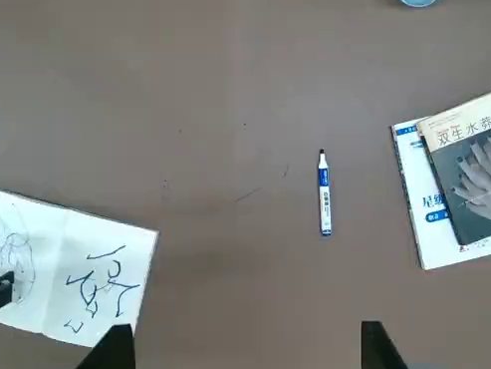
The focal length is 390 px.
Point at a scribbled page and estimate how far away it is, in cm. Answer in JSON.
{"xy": [106, 254], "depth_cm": 61.0}
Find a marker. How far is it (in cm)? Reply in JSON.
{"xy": [323, 168], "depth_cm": 60.6}
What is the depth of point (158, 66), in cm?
59.8
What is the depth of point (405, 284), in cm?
62.7
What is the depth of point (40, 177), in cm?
60.9
